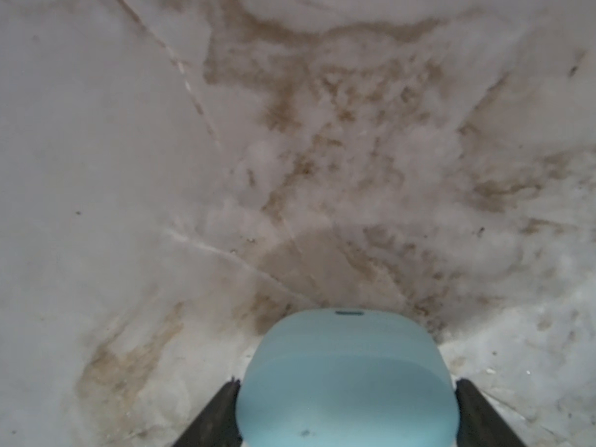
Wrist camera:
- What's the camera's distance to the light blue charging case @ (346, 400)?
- Approximately 8.3 cm.
